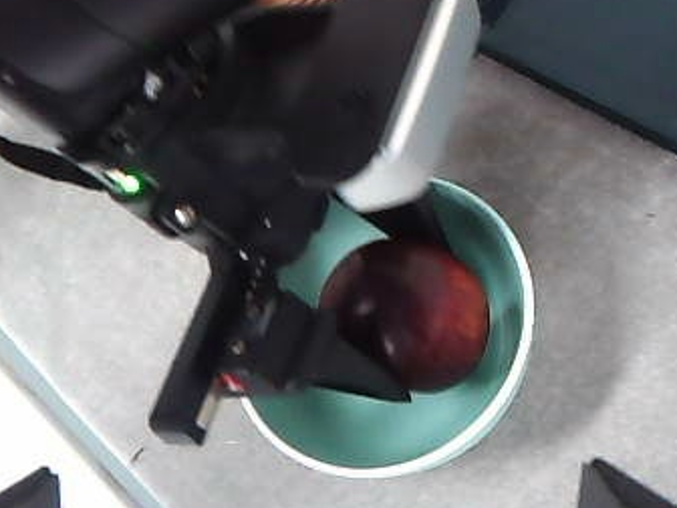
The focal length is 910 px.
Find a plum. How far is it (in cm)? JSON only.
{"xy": [410, 305], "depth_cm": 31.8}
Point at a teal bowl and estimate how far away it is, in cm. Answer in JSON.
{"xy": [347, 436], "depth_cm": 35.7}
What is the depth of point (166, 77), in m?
0.223
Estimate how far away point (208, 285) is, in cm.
26.3
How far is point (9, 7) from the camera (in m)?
0.190
